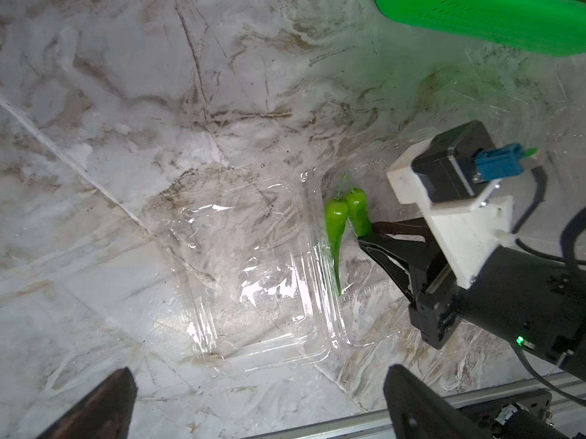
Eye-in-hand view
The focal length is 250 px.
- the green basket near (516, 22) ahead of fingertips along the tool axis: 8.9 inches
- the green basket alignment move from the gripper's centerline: right 9.1 inches, then up 5.7 inches
